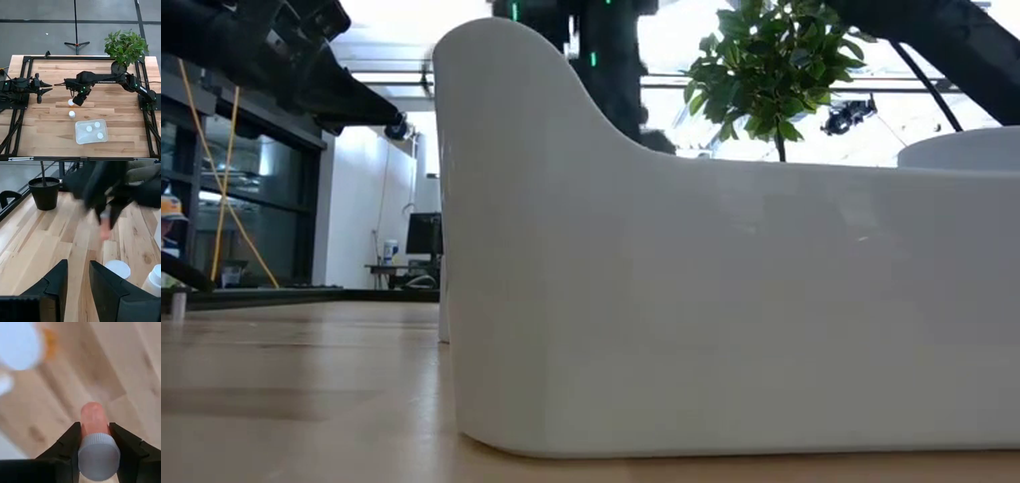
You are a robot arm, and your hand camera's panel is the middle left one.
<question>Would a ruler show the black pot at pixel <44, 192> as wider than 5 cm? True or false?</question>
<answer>true</answer>
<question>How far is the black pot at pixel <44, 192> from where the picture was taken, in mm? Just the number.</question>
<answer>514</answer>
